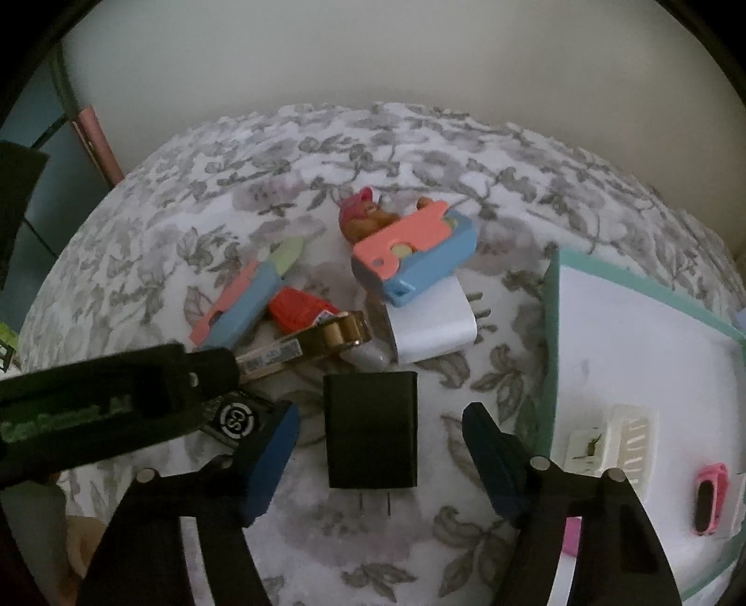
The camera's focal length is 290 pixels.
[request] Which half of a non-mirrored copy of this photo contains the part of the teal tray at (551,327), right or left?
[reply] right
[request] Suppose I mirror this picture across its horizontal axis. Would the teal tray at (551,327) then appear on the left or right?
[reply] right
